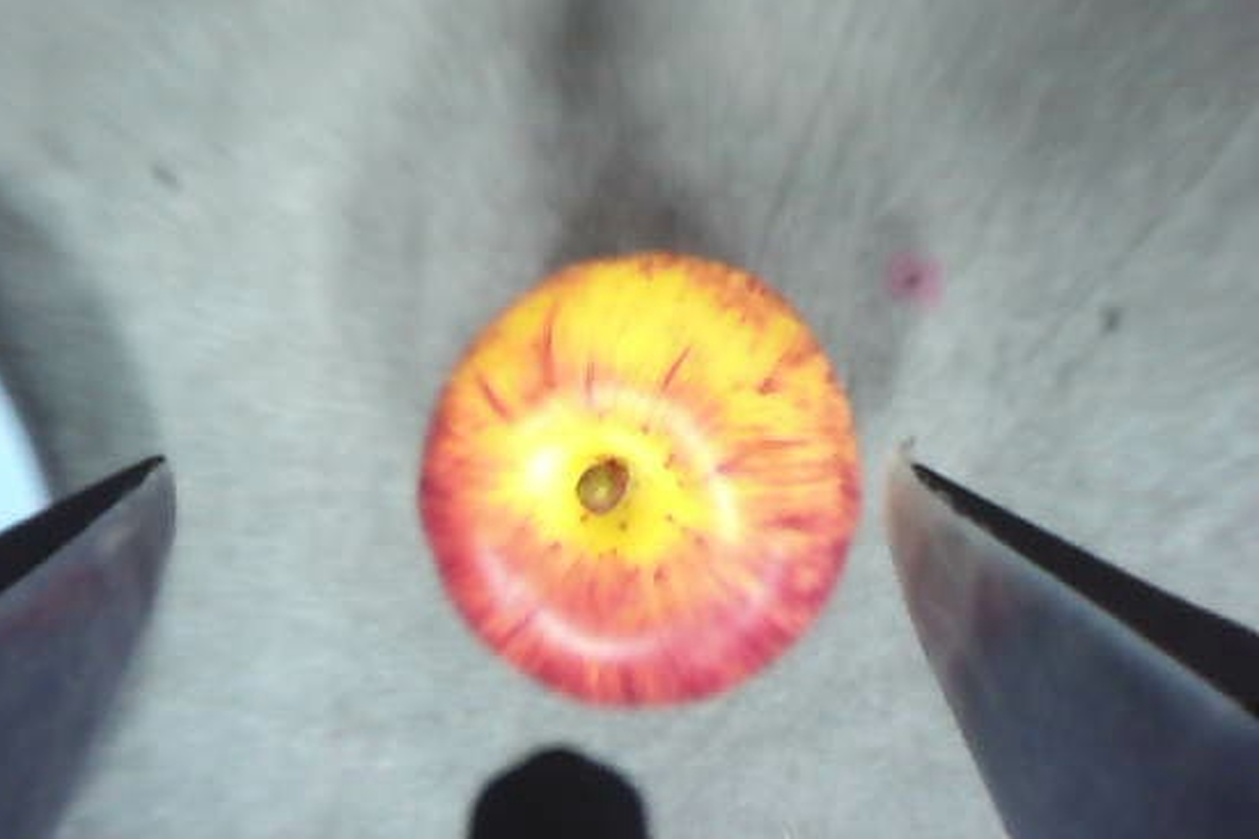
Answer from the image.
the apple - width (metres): 0.070
